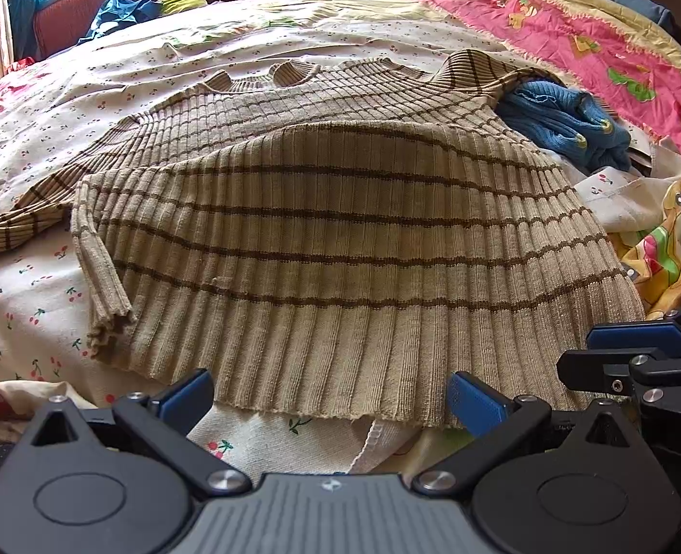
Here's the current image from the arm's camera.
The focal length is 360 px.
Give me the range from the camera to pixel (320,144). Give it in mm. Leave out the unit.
202
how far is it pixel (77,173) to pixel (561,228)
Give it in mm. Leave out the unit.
404
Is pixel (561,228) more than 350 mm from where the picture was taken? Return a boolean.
false
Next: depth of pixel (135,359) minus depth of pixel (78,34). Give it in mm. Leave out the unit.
-1091
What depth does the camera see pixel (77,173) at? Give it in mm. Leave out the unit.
272
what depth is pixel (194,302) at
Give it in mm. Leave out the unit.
200
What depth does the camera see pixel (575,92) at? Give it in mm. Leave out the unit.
288
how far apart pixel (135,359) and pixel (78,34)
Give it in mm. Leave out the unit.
2240
